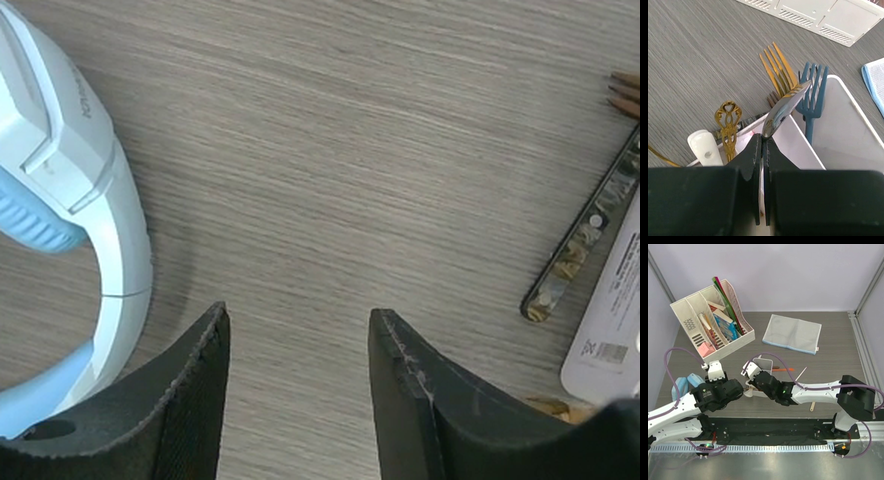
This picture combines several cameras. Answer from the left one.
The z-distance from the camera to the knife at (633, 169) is 11 inches.
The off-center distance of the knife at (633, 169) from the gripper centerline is 6 inches to the right.
